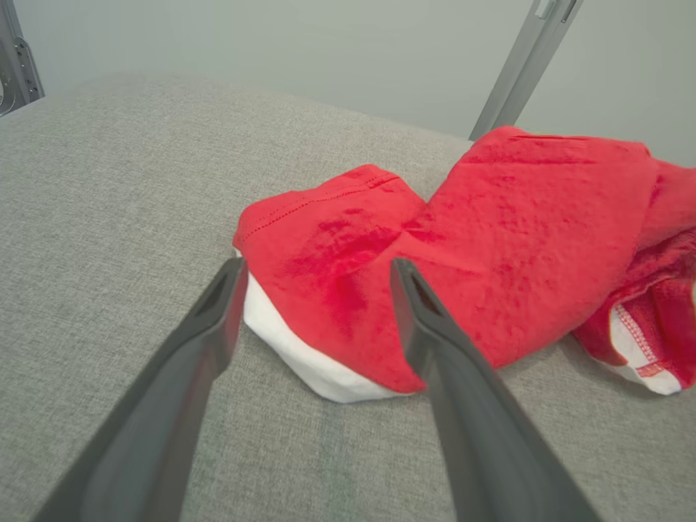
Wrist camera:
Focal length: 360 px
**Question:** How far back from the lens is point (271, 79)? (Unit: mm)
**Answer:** 667 mm

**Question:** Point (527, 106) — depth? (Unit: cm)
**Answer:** 67.1 cm

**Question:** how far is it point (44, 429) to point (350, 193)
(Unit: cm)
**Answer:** 18.4 cm

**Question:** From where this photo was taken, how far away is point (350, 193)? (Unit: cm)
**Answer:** 21.6 cm

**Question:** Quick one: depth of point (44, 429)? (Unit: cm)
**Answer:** 12.3 cm

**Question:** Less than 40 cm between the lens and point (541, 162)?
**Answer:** Yes

